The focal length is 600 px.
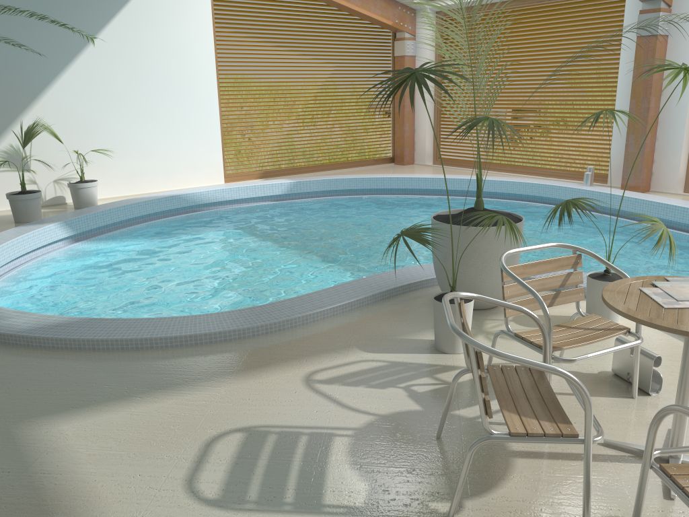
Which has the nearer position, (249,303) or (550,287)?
(550,287)

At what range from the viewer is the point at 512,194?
985 cm

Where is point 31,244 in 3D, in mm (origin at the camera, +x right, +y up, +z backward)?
(-3545, 156, -6754)

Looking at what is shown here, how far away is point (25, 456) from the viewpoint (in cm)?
267

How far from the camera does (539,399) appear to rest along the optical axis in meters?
2.37

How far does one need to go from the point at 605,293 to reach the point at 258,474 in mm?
1629

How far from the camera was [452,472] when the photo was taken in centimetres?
250

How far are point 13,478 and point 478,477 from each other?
1954 mm

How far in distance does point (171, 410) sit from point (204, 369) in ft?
1.53

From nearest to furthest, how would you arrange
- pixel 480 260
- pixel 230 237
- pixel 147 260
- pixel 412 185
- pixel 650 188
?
pixel 480 260 < pixel 147 260 < pixel 230 237 < pixel 650 188 < pixel 412 185

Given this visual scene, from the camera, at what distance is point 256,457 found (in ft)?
8.64

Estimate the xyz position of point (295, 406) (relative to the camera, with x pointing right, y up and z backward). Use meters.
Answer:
(-0.25, -0.76, -3.05)

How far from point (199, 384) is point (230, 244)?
4199 millimetres

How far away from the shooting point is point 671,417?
288cm

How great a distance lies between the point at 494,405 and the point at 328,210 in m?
6.59

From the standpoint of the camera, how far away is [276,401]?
10.2 ft

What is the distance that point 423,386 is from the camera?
322 centimetres

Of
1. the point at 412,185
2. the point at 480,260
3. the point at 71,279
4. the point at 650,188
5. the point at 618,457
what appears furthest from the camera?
the point at 412,185

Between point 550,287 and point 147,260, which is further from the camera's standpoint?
point 147,260

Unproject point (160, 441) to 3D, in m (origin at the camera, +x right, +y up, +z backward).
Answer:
(-0.85, -0.85, -2.77)

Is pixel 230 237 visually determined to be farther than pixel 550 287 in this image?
Yes

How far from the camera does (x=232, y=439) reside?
9.10ft

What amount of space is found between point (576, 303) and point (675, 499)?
1.17 m
